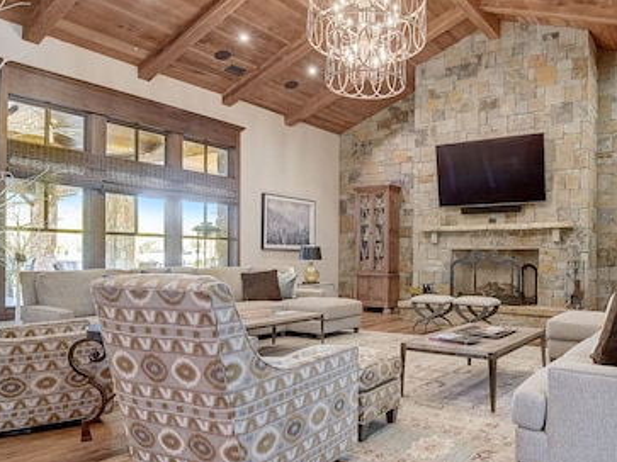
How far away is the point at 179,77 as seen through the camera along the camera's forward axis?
7481mm

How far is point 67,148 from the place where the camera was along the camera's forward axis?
21.0ft

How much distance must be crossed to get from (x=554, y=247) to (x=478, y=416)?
450cm

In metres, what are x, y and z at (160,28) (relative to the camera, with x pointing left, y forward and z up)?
(1.60, 6.46, 2.28)

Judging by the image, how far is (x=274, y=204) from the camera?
8728 millimetres

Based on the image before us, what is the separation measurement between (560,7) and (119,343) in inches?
239

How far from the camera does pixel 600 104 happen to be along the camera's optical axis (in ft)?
22.7

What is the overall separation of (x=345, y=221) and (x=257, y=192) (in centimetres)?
214

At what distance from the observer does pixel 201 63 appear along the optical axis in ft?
24.0

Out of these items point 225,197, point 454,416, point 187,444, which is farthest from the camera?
point 225,197

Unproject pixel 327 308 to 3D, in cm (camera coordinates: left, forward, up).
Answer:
(-24, 585, -88)

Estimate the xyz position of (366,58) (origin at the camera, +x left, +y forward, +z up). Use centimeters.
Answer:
(-54, 469, 152)

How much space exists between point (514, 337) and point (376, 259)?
207 inches

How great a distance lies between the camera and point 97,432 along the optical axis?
314 cm

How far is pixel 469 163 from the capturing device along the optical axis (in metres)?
7.52

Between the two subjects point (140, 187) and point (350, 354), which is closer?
point (350, 354)

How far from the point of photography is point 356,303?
6342mm

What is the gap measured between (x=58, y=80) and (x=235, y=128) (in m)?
2.48

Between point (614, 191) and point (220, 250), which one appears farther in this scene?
point (220, 250)

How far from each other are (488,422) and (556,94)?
551 cm

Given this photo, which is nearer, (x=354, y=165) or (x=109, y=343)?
(x=109, y=343)

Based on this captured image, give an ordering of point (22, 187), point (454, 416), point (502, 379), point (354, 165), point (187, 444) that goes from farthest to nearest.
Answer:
point (354, 165) → point (22, 187) → point (502, 379) → point (454, 416) → point (187, 444)

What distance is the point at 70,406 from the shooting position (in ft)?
10.7
